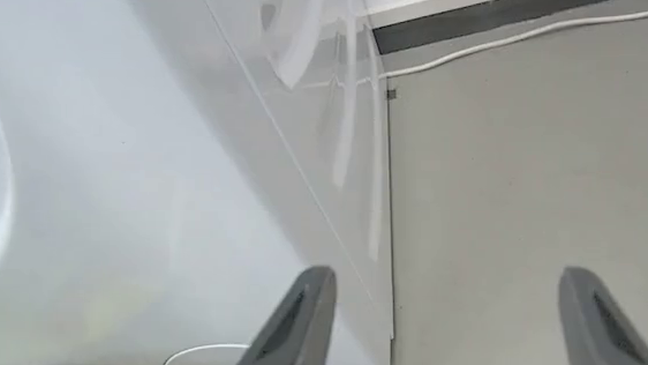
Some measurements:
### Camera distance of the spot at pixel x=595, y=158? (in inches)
23.6 in.

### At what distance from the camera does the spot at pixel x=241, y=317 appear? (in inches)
15.8 in.

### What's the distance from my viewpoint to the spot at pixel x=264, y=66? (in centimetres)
35.7 cm.

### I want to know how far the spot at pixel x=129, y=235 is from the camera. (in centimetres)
34.2 cm.

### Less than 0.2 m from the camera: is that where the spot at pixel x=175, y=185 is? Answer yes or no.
No.

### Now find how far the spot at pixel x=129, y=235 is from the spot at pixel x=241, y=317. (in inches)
4.0 in.

